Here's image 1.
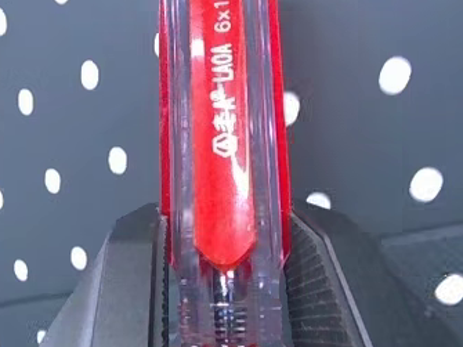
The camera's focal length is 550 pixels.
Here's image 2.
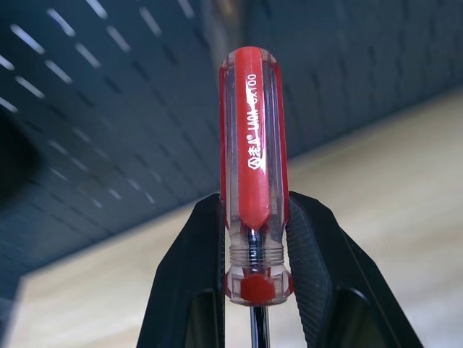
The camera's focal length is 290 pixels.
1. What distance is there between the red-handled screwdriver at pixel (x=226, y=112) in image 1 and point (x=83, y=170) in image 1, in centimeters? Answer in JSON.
{"estimate_cm": 7.3}
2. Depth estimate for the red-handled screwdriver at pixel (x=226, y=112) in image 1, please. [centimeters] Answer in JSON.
{"estimate_cm": 8.9}
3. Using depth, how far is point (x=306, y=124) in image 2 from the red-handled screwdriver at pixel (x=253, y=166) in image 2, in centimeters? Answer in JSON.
{"estimate_cm": 19.4}
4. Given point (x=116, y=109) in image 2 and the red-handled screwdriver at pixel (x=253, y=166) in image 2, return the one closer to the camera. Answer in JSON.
{"estimate": "red-handled screwdriver at pixel (x=253, y=166) in image 2"}
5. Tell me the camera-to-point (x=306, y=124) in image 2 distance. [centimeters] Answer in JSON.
{"estimate_cm": 26.6}
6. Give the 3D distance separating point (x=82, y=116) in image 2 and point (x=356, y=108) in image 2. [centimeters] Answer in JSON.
{"estimate_cm": 23.5}
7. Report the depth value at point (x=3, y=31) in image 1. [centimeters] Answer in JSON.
{"estimate_cm": 15.0}
